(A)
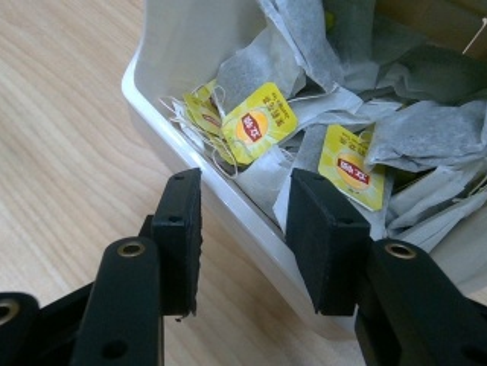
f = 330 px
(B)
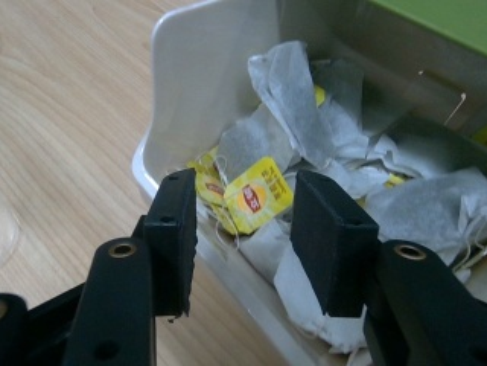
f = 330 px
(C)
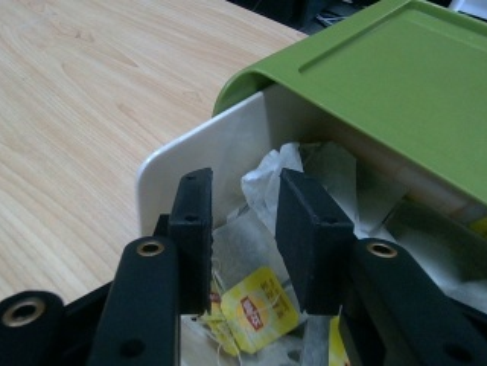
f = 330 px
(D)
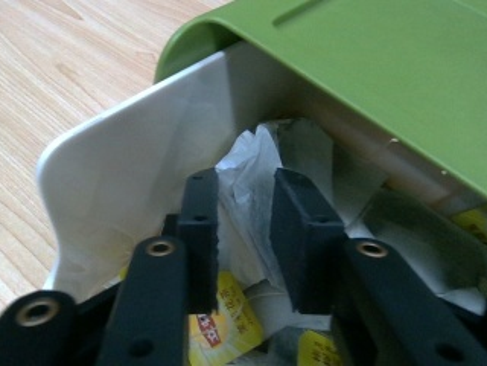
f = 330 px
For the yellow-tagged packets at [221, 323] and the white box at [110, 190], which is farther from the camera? the yellow-tagged packets
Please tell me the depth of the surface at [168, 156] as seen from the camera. 3.8 inches
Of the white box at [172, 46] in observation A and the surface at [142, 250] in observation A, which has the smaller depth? the surface at [142, 250] in observation A
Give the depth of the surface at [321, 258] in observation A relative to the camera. 3.1 inches
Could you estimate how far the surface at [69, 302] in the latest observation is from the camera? 2.2 inches
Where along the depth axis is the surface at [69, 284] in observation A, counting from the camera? 5.6 inches
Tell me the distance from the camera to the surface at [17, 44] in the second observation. 11.3 inches
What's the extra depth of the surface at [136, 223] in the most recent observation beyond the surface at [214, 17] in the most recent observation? 1.2 inches
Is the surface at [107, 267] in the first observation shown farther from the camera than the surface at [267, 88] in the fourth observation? no
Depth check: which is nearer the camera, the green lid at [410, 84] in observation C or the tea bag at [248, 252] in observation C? the green lid
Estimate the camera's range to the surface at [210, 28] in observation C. 16.0 inches
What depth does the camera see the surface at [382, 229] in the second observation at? 5.7 inches
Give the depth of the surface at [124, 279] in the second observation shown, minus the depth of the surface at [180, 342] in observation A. -3.1 inches
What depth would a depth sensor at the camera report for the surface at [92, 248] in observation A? 6.0 inches
